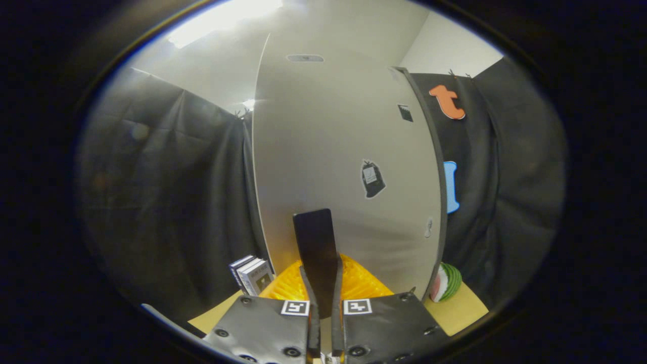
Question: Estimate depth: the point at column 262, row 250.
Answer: 882 mm

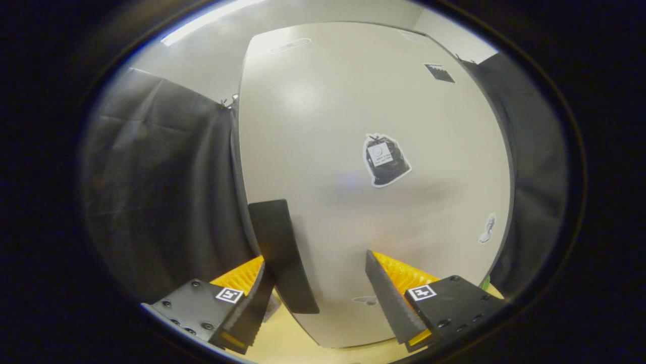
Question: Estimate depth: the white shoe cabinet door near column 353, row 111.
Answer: 153 mm

